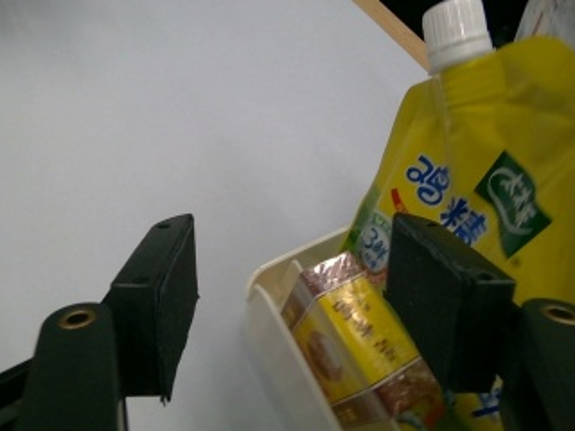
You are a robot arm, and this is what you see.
### What's farther from the viewpoint: the pouch at pixel (x=529, y=180) or the yellow wrapped bar at pixel (x=347, y=334)?
The yellow wrapped bar.

### How distant is the pouch at pixel (x=529, y=180) from the yellow wrapped bar at pixel (x=347, y=334)? [centimeters]
8.4 cm.

### I need to know: is the surface at (x=329, y=67) over 62 cm from the camera?
No.

### What depth would a depth sensor at the camera report for the surface at (x=557, y=313)? [centimeters]
7.0 cm.

